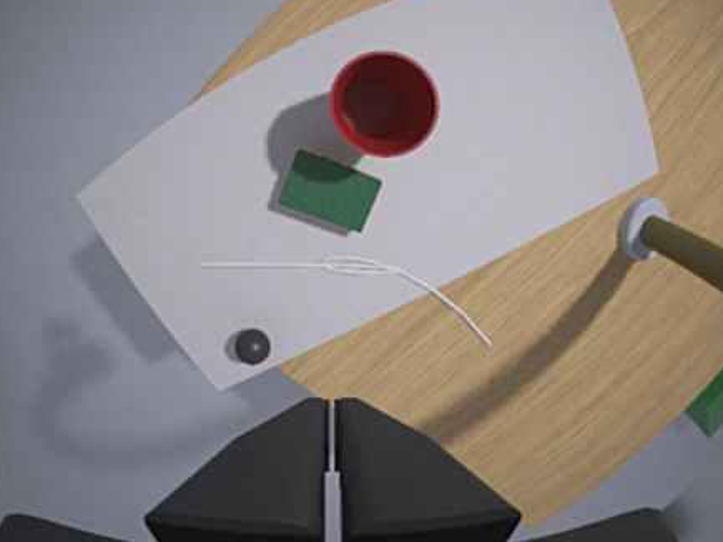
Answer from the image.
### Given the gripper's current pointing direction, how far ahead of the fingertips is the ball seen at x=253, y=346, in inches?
11.1

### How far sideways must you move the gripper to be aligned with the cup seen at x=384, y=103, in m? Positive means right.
+0.054

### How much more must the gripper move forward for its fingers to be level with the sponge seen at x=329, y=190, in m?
0.299

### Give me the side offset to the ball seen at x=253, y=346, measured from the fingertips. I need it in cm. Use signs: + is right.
-8.5

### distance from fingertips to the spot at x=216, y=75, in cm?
36.2

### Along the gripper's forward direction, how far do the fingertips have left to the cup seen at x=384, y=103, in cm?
32.4

